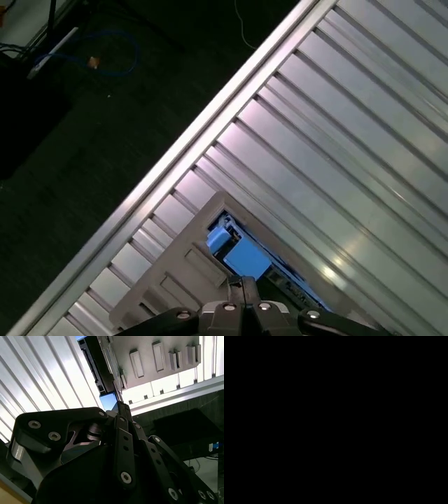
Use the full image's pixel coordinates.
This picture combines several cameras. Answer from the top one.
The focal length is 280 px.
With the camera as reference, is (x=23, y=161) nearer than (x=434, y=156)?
No

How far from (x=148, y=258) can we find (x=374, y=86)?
0.36 m

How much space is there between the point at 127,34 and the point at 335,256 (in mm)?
1224

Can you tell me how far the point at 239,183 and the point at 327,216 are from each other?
0.382 feet

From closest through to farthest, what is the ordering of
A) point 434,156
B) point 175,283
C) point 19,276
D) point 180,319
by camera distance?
point 180,319
point 175,283
point 434,156
point 19,276

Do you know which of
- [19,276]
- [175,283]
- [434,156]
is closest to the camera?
[175,283]

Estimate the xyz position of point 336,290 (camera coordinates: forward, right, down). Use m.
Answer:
(0.340, 0.140, 0.148)

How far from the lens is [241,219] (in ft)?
1.09

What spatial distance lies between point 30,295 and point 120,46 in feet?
3.61

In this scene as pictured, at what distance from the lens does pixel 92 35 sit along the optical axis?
1178 millimetres

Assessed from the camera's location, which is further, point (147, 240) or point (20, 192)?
point (20, 192)

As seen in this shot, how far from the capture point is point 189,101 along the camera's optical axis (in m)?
1.16

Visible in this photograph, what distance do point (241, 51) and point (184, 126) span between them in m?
0.40

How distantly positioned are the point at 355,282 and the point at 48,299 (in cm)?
37.9

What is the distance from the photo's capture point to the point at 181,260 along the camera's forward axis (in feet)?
1.08

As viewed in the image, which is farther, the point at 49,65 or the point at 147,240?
the point at 49,65

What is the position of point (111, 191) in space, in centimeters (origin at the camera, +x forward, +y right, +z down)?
(113.8, -46.7, 8.3)

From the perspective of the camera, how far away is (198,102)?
45.56 inches

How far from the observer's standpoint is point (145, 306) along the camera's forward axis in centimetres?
31.3

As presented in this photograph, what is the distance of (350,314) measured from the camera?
337mm

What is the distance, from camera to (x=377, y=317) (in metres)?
0.34

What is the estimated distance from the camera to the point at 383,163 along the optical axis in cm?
34.8

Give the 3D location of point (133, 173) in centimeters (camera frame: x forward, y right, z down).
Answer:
(114.1, -37.5, 0.8)
